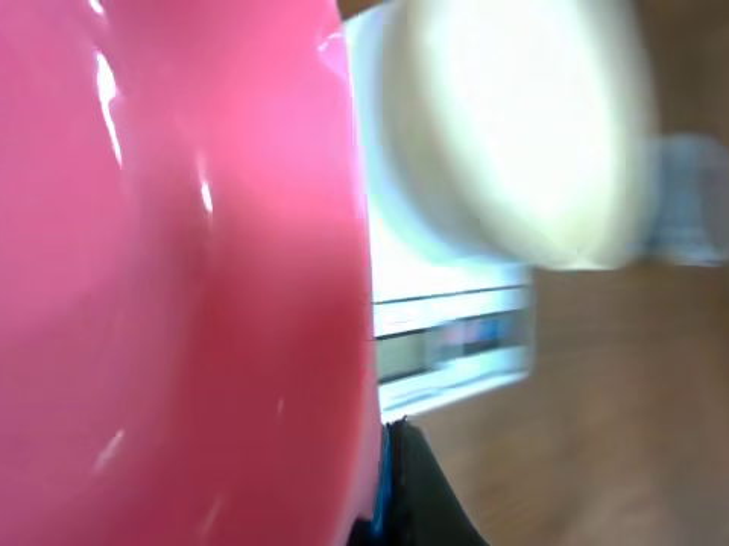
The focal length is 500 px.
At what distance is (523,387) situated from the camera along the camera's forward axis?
1.212ft

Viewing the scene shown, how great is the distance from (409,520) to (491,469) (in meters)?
0.30

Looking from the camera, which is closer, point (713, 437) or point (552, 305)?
point (552, 305)

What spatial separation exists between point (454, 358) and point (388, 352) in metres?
0.06

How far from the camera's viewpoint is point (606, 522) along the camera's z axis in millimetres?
427

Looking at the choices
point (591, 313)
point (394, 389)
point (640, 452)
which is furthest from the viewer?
point (640, 452)

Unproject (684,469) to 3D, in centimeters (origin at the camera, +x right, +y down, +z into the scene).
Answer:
(37.8, 23.2, 56.2)

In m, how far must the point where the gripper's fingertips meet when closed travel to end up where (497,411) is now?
0.27

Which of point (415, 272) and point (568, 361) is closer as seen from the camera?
point (415, 272)

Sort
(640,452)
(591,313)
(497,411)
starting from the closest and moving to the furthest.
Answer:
1. (497,411)
2. (591,313)
3. (640,452)

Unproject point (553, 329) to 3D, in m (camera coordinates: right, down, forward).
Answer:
(0.160, 0.048, 0.409)

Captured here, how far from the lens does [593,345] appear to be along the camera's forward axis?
454mm

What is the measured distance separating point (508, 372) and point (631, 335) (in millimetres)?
236

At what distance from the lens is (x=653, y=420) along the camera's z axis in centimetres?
52.3

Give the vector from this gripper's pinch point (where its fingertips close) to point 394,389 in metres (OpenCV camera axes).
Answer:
(0.013, 0.027, 0.165)

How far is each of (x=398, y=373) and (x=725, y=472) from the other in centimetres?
64.8

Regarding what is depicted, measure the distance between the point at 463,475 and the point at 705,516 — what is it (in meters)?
0.48

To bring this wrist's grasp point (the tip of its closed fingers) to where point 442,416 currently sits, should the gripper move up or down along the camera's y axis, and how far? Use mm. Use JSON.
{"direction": "down", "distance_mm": 56}

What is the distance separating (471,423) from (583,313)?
19.2 cm

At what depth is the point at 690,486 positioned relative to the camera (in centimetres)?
56.5

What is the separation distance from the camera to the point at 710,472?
0.62 m

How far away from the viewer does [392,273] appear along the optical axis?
26.2cm

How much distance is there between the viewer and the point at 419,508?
0.202 feet

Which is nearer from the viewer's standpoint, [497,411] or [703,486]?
[497,411]

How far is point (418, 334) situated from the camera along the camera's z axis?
10.87 inches

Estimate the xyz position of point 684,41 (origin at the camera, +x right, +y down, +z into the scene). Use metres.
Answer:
(0.509, -0.369, 0.757)
